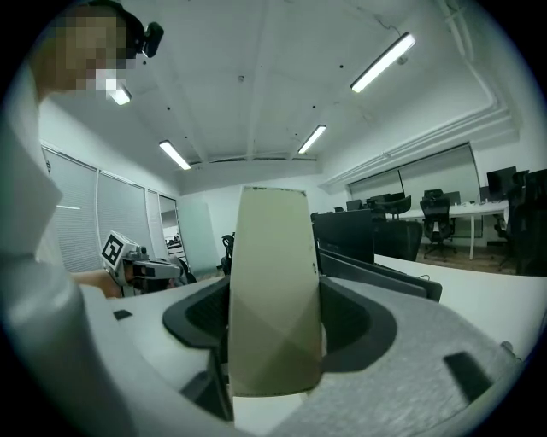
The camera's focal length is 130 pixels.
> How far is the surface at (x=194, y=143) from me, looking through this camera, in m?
About 2.729 meters
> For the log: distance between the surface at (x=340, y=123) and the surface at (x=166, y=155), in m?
About 4.806 meters
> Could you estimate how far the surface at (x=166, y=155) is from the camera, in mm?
About 2790 millimeters
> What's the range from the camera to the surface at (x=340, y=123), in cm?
About 272.1 centimeters
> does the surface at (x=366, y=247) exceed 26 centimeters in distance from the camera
Yes
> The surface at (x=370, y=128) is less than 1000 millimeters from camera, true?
No
